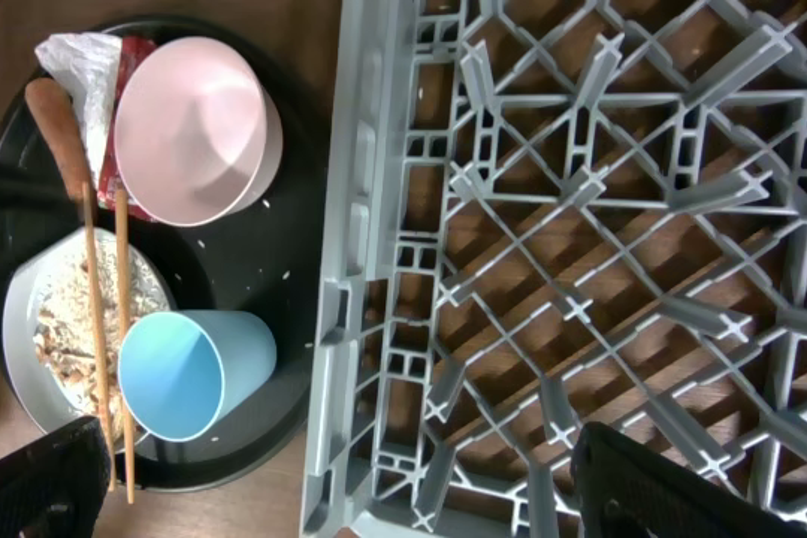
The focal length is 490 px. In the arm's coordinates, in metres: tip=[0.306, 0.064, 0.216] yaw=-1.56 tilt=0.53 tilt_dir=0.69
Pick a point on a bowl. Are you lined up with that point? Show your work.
Bowl: pixel (196, 136)
Where the gripper would land: (458, 316)
Gap right in the image ≈ -0.197 m
Gap up in the image ≈ 0.127 m
Image right, in the arm's axes = (cos(yaw), sin(yaw)) = (cos(-1.56), sin(-1.56)) = (0.011, -1.000)
Image up, in the arm's axes = (-sin(yaw), cos(yaw)) = (1.000, 0.011)
Move = gap right * image right + gap up * image up = -0.197 * (0.011, -1.000) + 0.127 * (1.000, 0.011) = (0.125, 0.198) m
New position = tip + move = (0.306, 0.064) + (0.125, 0.198) = (0.431, 0.262) m
Distance to move = sqrt(0.125^2 + 0.198^2) = 0.234 m
Lined up (within 0.02 m)? 0.234 >= 0.02, so no
